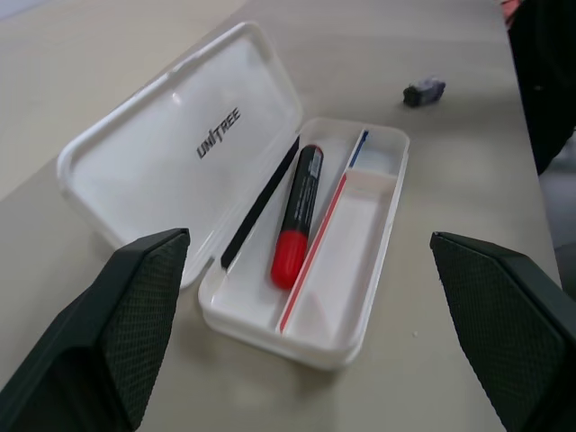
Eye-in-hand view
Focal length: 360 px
which farther point column 124, row 364 or point column 92, row 193: point column 92, row 193
point column 250, row 198 camera range (metres): 0.231
range point column 96, row 145 to point column 124, row 364 (metres): 0.124
